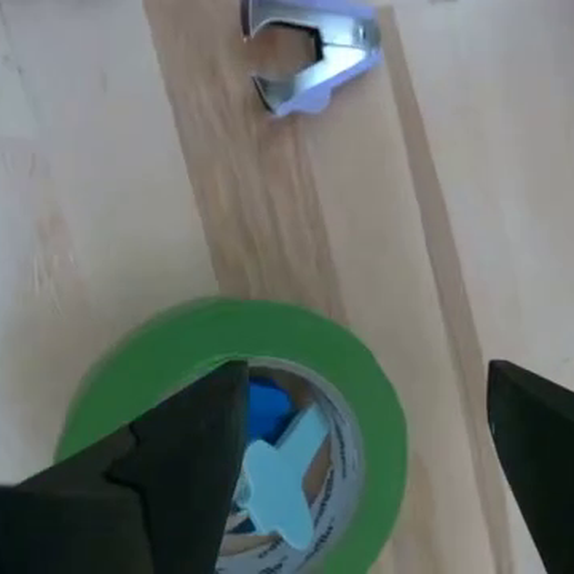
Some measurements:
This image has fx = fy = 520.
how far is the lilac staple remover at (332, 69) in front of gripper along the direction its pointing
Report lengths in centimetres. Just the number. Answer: 10.7
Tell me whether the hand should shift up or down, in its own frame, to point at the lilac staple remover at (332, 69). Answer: up
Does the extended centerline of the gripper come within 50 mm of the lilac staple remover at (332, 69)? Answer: No.
